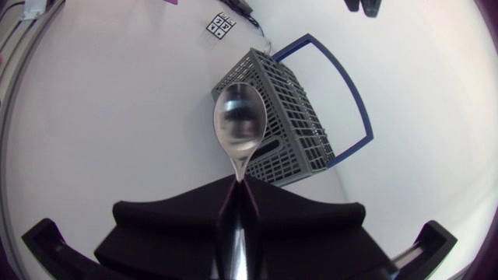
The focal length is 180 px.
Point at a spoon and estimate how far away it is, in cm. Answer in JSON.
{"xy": [239, 119], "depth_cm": 9.4}
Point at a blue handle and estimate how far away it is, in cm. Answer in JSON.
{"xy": [306, 39], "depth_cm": 27.2}
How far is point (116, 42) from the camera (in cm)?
22.4
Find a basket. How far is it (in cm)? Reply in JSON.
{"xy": [292, 155], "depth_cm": 22.7}
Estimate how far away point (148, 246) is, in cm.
3.5
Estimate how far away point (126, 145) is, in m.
0.18
